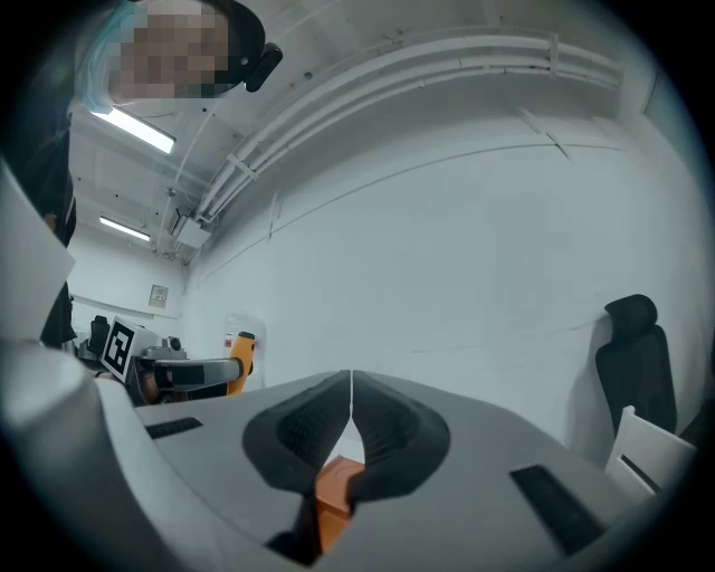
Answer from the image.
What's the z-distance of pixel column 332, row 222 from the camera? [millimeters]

1164 mm.

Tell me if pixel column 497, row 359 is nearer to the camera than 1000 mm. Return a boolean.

True

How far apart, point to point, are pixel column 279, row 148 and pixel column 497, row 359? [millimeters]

2149 mm.

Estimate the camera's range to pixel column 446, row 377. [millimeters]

608 mm.

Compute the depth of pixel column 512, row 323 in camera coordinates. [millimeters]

536 mm.

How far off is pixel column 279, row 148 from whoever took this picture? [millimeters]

1244 mm.

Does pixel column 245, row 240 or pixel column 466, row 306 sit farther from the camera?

Pixel column 245, row 240.

